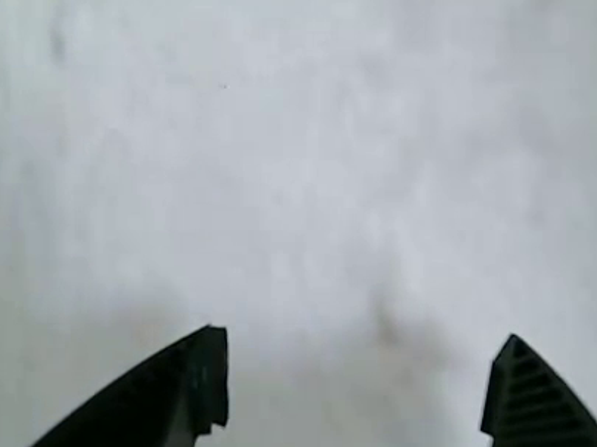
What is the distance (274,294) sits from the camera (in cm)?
15.0

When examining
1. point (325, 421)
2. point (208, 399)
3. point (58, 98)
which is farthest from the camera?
point (58, 98)

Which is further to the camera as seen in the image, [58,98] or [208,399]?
[58,98]

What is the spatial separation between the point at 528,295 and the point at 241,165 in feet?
0.230

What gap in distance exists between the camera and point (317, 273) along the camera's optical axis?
0.150 meters

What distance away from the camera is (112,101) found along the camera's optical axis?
169 millimetres

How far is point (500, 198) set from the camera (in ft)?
0.486

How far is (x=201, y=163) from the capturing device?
0.161 meters

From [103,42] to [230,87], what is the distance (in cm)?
3.8

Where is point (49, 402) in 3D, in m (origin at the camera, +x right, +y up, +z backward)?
(-0.058, -0.042, -0.152)

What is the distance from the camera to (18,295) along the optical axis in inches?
6.27

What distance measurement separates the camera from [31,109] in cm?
17.2

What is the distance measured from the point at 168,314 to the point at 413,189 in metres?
0.063

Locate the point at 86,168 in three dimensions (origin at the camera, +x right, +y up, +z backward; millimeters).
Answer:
(-53, 14, -165)

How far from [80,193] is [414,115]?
0.083 metres

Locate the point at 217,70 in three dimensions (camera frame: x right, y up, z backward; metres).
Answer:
(-0.020, 0.038, -0.166)

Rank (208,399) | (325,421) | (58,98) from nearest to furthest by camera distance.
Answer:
(208,399)
(325,421)
(58,98)

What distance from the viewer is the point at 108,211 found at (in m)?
0.161

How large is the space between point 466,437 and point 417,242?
42mm

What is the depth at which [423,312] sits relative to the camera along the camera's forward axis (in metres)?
0.144

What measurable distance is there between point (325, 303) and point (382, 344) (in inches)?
0.60

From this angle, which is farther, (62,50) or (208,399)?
(62,50)

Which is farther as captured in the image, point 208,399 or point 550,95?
point 550,95
